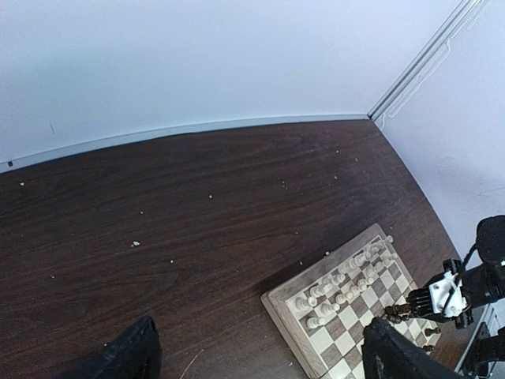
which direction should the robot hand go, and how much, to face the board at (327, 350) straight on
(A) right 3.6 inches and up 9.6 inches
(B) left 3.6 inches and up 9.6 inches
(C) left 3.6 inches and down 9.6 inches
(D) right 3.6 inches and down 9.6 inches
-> (D) right 3.6 inches and down 9.6 inches
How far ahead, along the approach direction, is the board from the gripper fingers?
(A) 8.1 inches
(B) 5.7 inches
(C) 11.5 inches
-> (B) 5.7 inches
